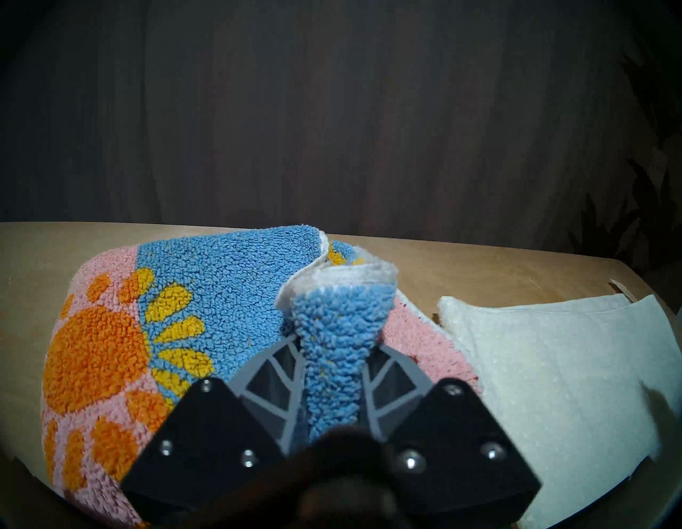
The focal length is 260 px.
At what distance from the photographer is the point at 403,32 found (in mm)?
584

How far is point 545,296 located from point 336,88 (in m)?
0.686

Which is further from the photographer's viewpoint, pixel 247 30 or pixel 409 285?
pixel 247 30

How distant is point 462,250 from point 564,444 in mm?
244

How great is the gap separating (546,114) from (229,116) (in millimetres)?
981

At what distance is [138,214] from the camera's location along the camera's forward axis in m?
0.782

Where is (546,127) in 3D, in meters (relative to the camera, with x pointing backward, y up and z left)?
(-0.723, 0.446, -0.692)

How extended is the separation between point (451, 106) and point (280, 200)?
584mm

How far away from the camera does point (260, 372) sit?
0.281ft

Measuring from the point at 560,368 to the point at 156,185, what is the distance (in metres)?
0.987

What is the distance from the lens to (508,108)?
690 mm

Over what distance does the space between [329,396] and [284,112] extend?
770 millimetres

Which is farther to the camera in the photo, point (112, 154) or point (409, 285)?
point (112, 154)

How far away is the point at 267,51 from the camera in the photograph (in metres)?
0.598

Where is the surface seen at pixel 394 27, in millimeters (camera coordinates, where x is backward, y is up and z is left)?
(-576, 608, -149)

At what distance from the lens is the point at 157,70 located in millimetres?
582

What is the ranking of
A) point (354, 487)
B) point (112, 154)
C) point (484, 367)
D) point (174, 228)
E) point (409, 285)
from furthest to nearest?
point (112, 154) > point (174, 228) > point (409, 285) > point (484, 367) > point (354, 487)

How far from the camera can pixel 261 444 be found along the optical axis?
0.055 metres

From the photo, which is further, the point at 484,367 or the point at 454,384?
the point at 484,367

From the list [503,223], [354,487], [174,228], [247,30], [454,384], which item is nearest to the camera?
[354,487]

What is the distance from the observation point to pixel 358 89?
66.3 centimetres

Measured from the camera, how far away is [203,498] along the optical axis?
4.1 centimetres

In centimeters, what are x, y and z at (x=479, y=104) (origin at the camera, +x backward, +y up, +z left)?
(-68.5, 46.2, -41.7)
